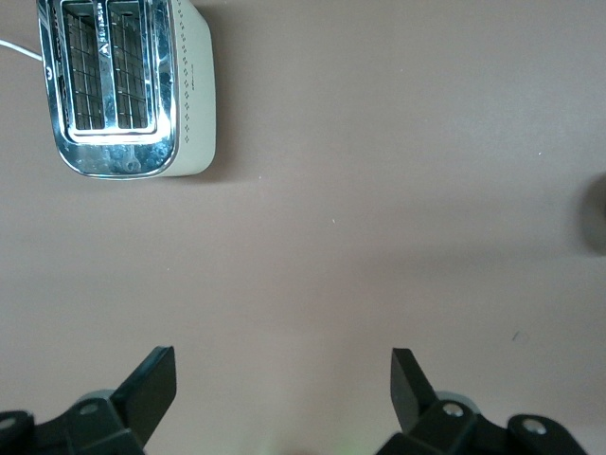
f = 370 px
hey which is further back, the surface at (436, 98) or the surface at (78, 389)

The farther one is the surface at (78, 389).

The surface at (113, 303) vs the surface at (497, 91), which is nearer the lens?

The surface at (497, 91), I think.

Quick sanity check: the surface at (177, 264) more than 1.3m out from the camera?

no

